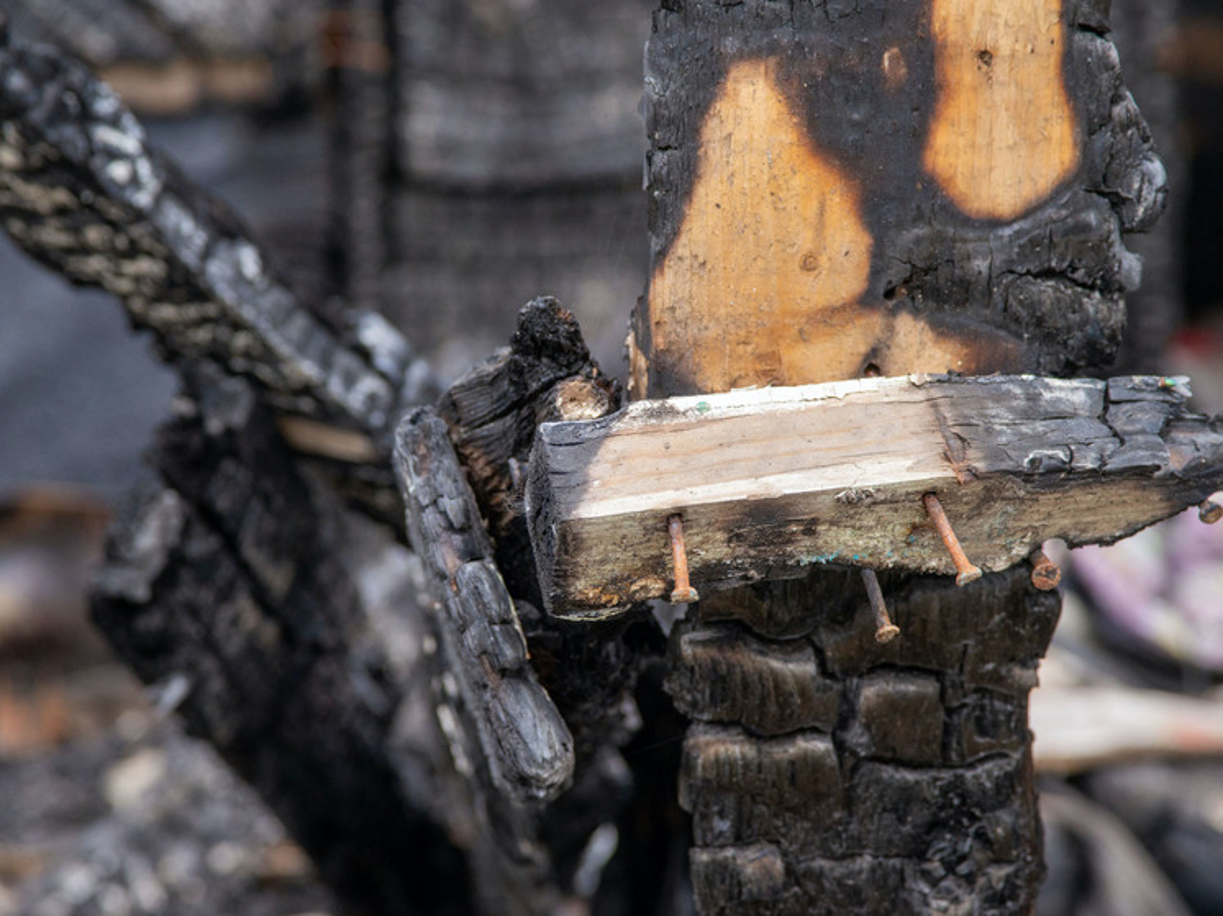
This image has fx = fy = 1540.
* **depth reading for the charred plank edge at (477, 618):** 47.5cm.
* **the charred plank edge at (477, 618) longest dimension:** 12.6cm.
* **required jaw opening for the charred plank edge at (477, 618):** 2.3cm.
* **the rusty nail at (681, 562) depth estimate:** 43.0cm.
* **estimated 3D distance, the rusty nail at (681, 562) to the charred plank edge at (477, 618):** 7.8cm.
